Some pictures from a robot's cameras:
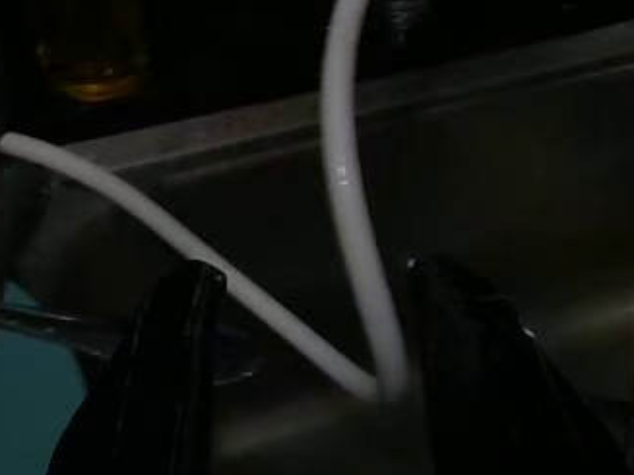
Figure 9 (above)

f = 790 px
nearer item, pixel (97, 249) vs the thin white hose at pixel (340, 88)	The thin white hose at pixel (340, 88).
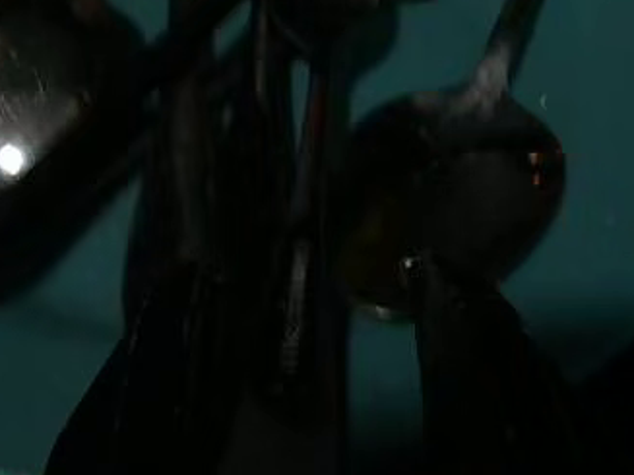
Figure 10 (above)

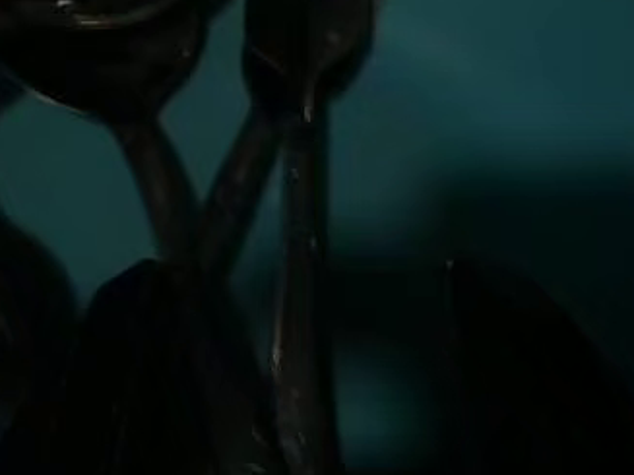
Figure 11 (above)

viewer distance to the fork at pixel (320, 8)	151 mm.
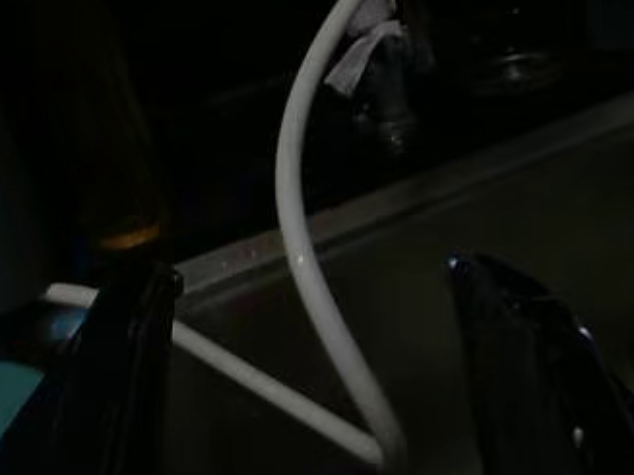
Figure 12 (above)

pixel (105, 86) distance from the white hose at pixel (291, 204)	172 mm.
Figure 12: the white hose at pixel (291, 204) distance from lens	326 mm.
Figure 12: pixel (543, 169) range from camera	504 mm.
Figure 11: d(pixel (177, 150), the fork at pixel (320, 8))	40 mm.
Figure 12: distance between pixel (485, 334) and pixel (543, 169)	425 mm.
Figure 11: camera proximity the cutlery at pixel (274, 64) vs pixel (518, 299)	Pixel (518, 299).
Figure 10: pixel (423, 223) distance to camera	139 mm.
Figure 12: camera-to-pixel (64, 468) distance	70 mm.
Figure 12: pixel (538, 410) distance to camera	83 mm.
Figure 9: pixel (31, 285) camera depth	327 mm.
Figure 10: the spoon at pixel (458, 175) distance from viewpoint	145 mm.
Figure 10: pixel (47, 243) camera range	150 mm.
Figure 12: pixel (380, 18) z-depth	486 mm.
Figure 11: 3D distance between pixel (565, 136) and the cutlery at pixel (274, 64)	55 mm.
